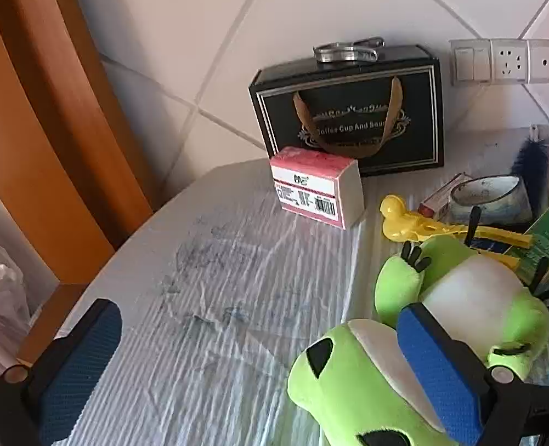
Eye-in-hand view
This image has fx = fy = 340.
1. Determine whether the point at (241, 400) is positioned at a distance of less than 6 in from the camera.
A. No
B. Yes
A. No
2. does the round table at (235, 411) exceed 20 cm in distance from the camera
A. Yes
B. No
A. Yes
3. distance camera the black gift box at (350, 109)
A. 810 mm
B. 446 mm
B. 446 mm
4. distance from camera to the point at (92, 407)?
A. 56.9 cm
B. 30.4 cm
B. 30.4 cm
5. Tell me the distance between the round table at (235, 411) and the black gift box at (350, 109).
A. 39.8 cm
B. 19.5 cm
A. 39.8 cm
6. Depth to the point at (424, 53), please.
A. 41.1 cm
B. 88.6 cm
A. 41.1 cm
